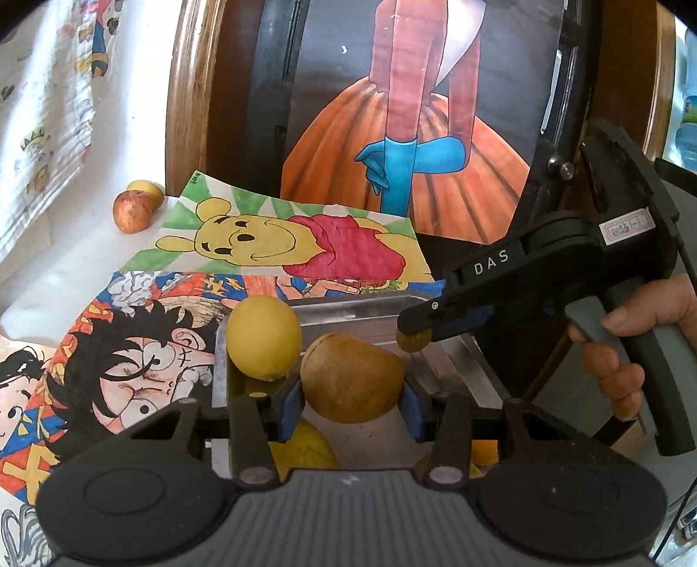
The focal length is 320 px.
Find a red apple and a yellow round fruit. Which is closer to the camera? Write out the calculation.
Red apple: at (130, 212), depth: about 34.4 cm
Yellow round fruit: at (263, 343), depth: about 19.7 cm
Comparison: 19.7 < 34.4
Answer: yellow round fruit
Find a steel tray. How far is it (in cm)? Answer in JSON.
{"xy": [348, 307], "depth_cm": 28.2}
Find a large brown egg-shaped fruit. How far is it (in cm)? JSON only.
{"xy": [350, 384], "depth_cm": 12.1}
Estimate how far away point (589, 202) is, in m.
0.600
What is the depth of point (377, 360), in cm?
12.7
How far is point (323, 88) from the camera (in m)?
0.562
